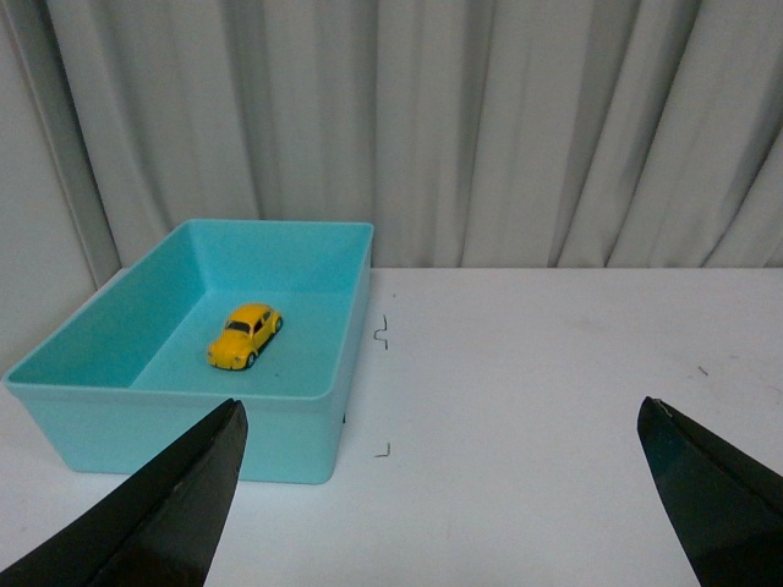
- Which way to the toy at column 251, row 324 from the tool tip, left or right?
= left
- Estimate how much forward motion is left before the fingertips draw level with the toy at column 251, row 324. I need it in centimetres. Leave out the unit.
= 34.5
